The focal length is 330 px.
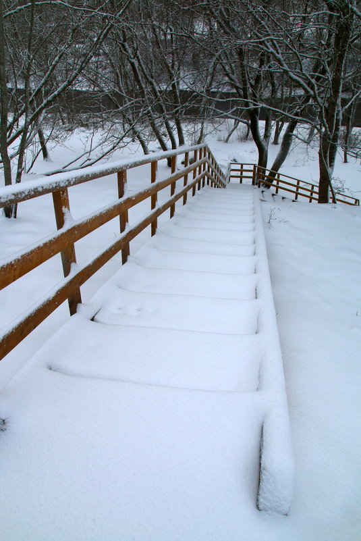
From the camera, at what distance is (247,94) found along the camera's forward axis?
12.8m

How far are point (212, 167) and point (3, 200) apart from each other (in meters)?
8.50

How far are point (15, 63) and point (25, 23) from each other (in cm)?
116

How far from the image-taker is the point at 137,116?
991cm

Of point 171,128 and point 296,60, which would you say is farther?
point 171,128

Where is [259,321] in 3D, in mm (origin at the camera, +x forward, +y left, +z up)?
(2180, -518, -332)

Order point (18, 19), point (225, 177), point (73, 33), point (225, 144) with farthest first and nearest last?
point (225, 144)
point (225, 177)
point (18, 19)
point (73, 33)

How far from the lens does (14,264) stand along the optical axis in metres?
1.53

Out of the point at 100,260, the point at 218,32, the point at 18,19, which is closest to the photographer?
the point at 100,260

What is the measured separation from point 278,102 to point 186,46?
9.42m

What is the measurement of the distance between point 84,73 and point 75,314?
8489 millimetres

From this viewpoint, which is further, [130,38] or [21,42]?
[130,38]

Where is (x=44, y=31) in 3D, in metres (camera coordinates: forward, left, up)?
(6.02, 2.47, 4.33)

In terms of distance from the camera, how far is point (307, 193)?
68.4 ft

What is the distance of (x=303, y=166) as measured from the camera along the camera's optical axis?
26672 millimetres

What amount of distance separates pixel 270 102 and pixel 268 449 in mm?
15219

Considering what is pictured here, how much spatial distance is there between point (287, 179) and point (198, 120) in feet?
39.1

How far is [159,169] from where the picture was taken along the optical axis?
664 inches

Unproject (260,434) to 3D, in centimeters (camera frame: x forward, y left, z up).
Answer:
(139, -34, -69)

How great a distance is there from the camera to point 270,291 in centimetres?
258

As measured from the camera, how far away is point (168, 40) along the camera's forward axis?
1377 cm

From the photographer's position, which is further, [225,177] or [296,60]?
[225,177]

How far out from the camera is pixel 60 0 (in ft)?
17.5
